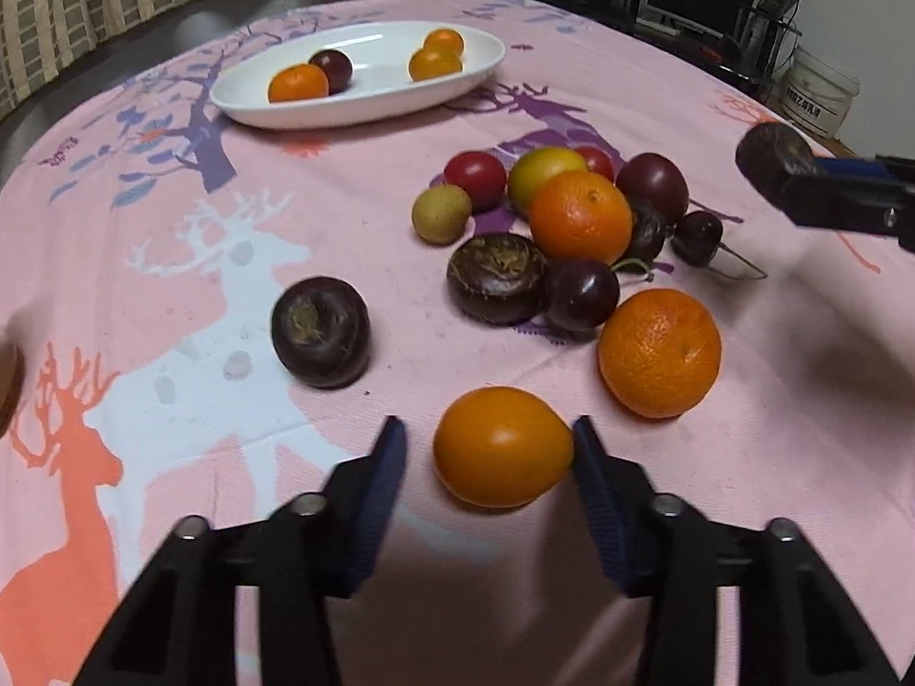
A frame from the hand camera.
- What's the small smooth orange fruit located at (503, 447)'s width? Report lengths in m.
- 0.036m
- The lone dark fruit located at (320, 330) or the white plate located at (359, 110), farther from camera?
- the white plate
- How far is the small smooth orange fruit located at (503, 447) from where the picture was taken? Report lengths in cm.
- 10.0cm
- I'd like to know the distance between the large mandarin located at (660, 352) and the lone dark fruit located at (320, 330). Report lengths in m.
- 0.108m
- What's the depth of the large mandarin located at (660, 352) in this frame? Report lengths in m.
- 0.118m
